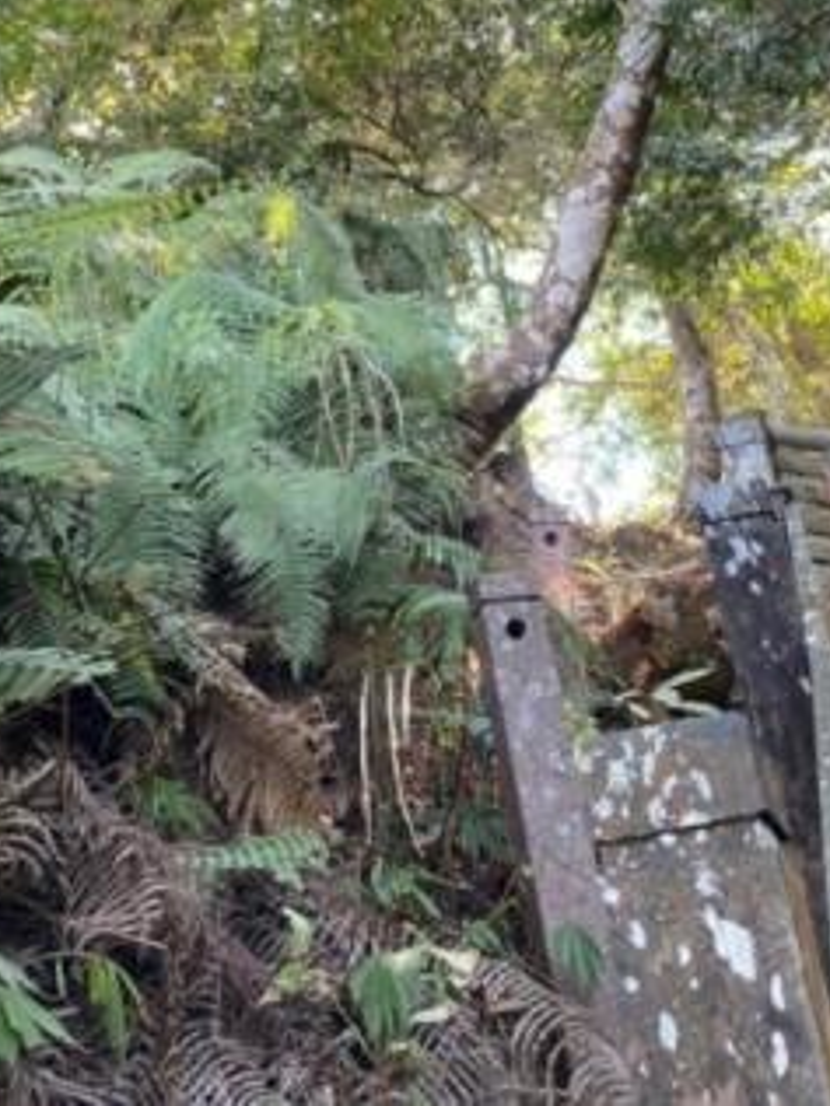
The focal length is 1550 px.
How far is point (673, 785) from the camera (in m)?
2.410
